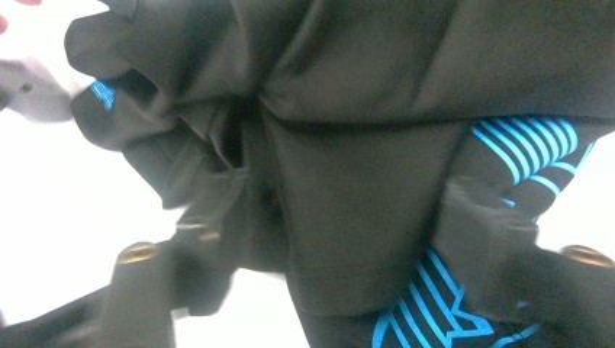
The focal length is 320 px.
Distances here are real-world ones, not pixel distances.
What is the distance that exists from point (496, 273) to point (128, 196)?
0.165 m

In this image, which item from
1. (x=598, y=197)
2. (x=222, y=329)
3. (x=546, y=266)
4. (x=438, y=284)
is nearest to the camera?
(x=546, y=266)

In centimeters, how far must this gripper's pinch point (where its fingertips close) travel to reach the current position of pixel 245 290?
6.2

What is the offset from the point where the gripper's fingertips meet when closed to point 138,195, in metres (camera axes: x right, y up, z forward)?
(-0.097, -0.005, 0.051)

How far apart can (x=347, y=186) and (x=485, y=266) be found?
3.4 centimetres

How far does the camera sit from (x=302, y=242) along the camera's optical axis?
0.083 meters

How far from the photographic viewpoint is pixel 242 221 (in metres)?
0.087

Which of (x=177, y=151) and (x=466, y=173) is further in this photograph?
(x=177, y=151)

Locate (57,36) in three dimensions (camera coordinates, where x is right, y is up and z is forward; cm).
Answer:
(-19.0, 10.4, 23.8)

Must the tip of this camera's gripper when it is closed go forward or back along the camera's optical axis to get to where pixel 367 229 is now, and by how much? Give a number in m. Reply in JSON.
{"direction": "back", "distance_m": 0.033}

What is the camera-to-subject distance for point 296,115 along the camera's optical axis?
7.8cm

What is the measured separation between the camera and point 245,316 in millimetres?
131

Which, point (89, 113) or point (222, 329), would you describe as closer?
point (222, 329)

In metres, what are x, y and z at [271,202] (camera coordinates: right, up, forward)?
(-0.011, -0.009, 0.100)

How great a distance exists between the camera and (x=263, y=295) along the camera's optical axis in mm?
135

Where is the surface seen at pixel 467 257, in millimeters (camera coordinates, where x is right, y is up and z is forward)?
(37, -19, 72)

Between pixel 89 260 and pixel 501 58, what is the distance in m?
0.176

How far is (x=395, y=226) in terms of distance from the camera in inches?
3.12

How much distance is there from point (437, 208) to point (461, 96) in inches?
1.13

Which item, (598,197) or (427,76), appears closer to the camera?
(427,76)

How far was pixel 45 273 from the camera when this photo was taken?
0.467 feet

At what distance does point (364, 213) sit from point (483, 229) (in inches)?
1.04

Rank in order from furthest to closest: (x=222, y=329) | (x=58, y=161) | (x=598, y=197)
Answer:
(x=58, y=161)
(x=598, y=197)
(x=222, y=329)

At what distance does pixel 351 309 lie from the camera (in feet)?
0.265

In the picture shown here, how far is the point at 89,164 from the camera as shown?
0.573 feet

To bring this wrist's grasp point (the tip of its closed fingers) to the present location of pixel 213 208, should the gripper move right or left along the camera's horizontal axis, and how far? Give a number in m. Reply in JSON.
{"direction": "left", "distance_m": 0.031}

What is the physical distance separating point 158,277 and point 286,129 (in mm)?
44
